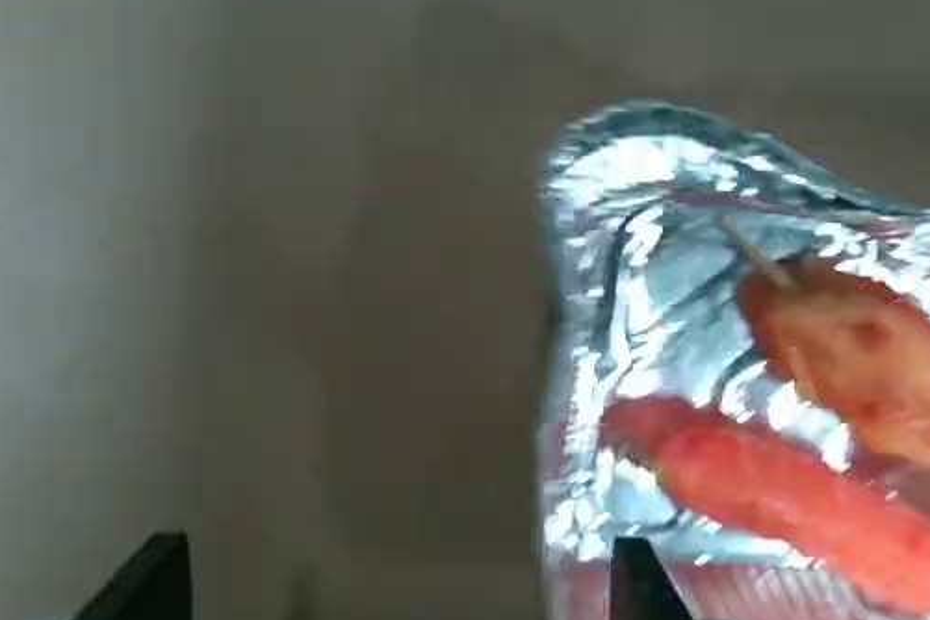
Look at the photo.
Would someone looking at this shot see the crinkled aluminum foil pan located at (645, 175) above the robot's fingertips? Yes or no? yes
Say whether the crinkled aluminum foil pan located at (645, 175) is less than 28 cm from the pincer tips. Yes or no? yes
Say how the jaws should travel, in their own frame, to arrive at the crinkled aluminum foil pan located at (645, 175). 6.1 cm to the right / 8.3 cm up / 4.7 cm forward
